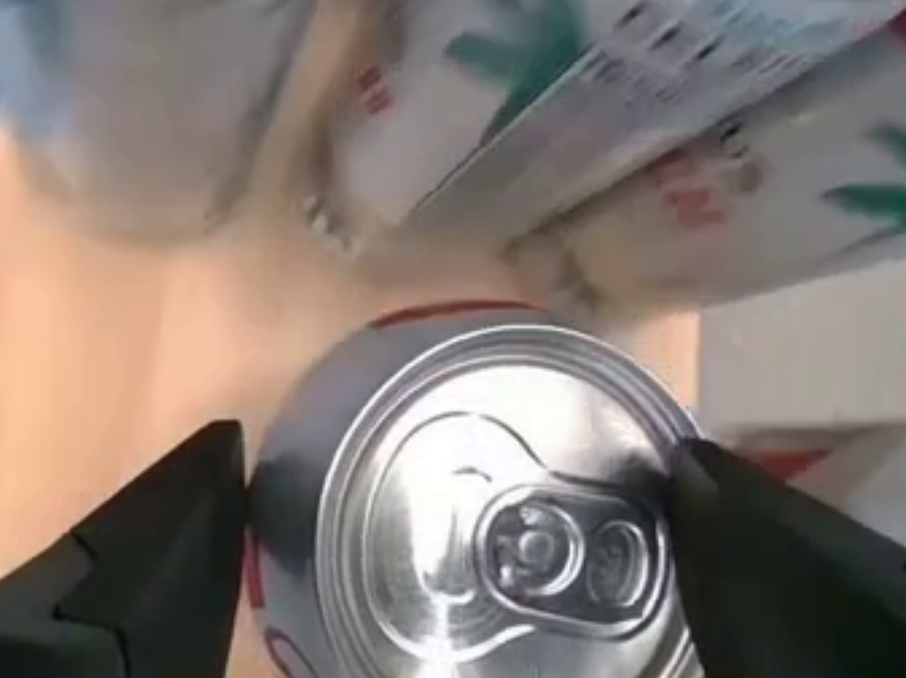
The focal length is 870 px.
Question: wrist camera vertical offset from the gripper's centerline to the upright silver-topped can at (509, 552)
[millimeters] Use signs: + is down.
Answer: 2

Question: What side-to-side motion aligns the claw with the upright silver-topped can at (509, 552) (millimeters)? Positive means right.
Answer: 4

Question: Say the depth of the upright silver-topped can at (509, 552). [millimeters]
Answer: 99

